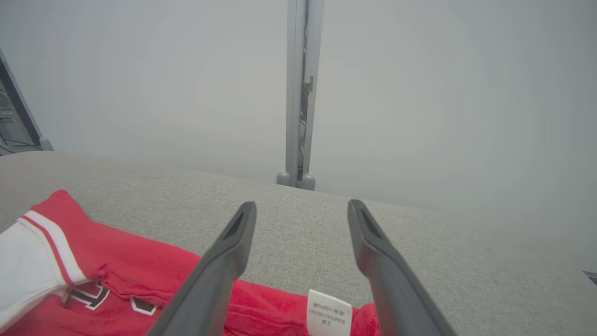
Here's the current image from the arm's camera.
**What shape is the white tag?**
The white tag is roughly rectangular.

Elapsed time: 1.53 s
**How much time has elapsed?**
The elapsed time is 1.53 s.

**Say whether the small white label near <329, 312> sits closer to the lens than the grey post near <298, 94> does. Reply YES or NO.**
YES

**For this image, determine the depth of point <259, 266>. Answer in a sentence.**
That's 8.9 inches.

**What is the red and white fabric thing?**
a piece of clothing

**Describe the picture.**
A gripper's two dark fingers reach over a red and white garment lying on a grey surface, with pale panels and a metal post behind.

